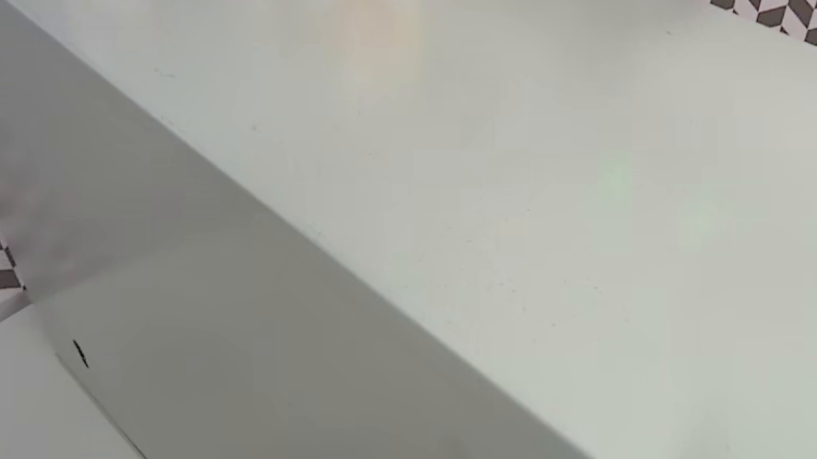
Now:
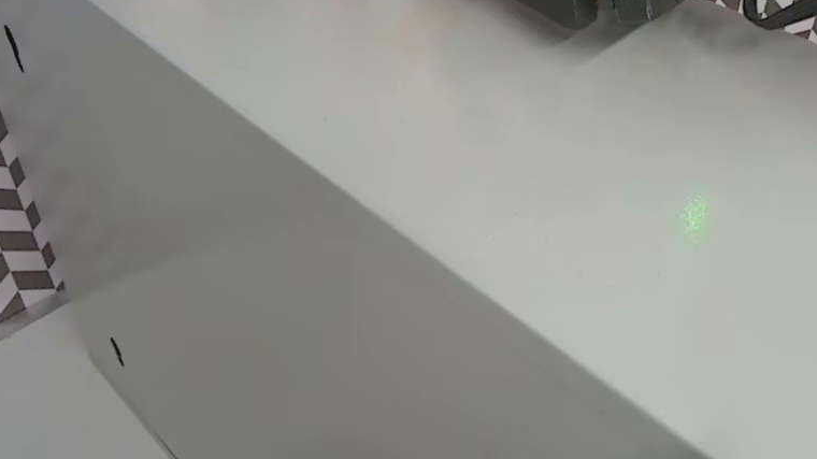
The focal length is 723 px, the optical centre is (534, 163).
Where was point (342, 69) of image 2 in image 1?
[278, 70]
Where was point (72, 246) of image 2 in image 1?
[33, 247]
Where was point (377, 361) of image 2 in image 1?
[319, 373]
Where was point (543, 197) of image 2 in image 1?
[480, 203]
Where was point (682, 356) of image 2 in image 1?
[615, 371]
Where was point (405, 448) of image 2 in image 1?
out of view
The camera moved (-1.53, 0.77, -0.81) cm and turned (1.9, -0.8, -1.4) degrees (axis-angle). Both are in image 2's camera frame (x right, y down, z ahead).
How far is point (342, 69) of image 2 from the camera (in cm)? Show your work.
Match in image 1: (278, 70)
Lens distortion: small
Corrected for the turn = (278, 70) rotated by (-1.9, 0.8, 1.4) degrees = (292, 89)
Parallax in x = 292 - 342 = -50 px
Pixels from centre = 292 - 534 = -242 px
Depth = (focal length · move right - pixels from centre · move ahead) / parallax = (723 · (-1.53) - (-242) · (-0.81)) / (-50) = (-1106.19 - 196.02) / (-50) = -1302.21 / (-50) = 26.0 cm
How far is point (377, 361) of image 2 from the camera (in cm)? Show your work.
Match in image 1: (319, 373)
Lens distortion: small, but non-square pixels can throw off triangulation
Depth ≈ 23.2 cm
